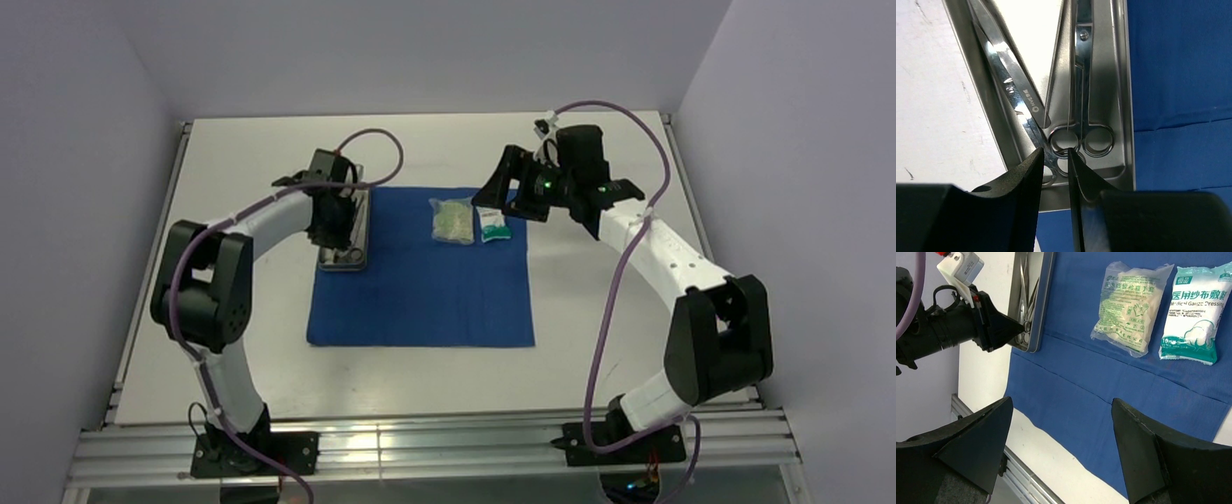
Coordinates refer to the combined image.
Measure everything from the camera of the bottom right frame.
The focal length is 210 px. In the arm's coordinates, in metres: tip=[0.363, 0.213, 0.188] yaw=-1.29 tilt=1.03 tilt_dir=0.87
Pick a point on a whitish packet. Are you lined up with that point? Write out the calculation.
Whitish packet: at (1129, 304)
Going straight down, the gripper lands at: (1152, 382)
Offset right in the picture ~ -0.019 m
Offset up in the picture ~ 0.099 m
Picture right, in the arm's axes = (cos(yaw), sin(yaw)) = (cos(-1.29), sin(-1.29)) = (0.277, -0.961)
Picture up, in the arm's axes = (-sin(yaw), cos(yaw)) = (0.961, 0.277)
Move = offset right * picture right + offset up * picture up = -0.019 * (0.277, -0.961) + 0.099 * (0.961, 0.277) = (0.090, 0.046) m
Target = tip + move = (0.363, 0.213) + (0.090, 0.046) = (0.453, 0.259) m
Distance to move = sqrt(0.090**2 + 0.046**2) = 0.101 m
Lined up (within 0.02 m)? 0.101 >= 0.02, so no
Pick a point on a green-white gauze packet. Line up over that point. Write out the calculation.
Green-white gauze packet: at (1193, 315)
Going straight down, the gripper lands at: (1152, 382)
Offset right in the picture ~ 0.050 m
Offset up in the picture ~ 0.077 m
Picture right, in the arm's axes = (cos(yaw), sin(yaw)) = (cos(-1.29), sin(-1.29)) = (0.277, -0.961)
Picture up, in the arm's axes = (-sin(yaw), cos(yaw)) = (0.961, 0.277)
Move = offset right * picture right + offset up * picture up = 0.050 * (0.277, -0.961) + 0.077 * (0.961, 0.277) = (0.088, -0.027) m
Target = tip + move = (0.363, 0.213) + (0.088, -0.027) = (0.451, 0.186) m
Distance to move = sqrt(0.088**2 + (-0.027)**2) = 0.092 m
Lined up to begin with (within 0.02 m)? 0.092 >= 0.02, so no
